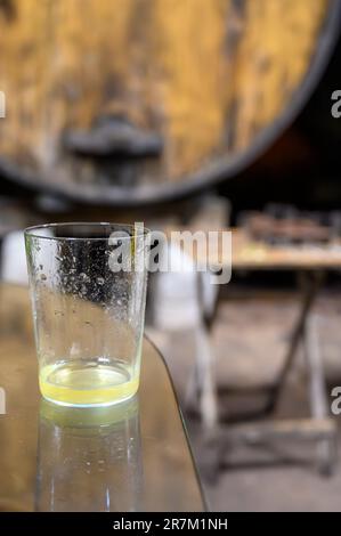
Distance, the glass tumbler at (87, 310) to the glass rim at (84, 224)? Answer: Around 8.4 centimetres, point to point.
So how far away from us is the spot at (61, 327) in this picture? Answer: It's 68.6 centimetres away.
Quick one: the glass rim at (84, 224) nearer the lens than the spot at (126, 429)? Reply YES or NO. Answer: NO.
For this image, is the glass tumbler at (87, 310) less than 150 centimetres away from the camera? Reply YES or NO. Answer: YES.
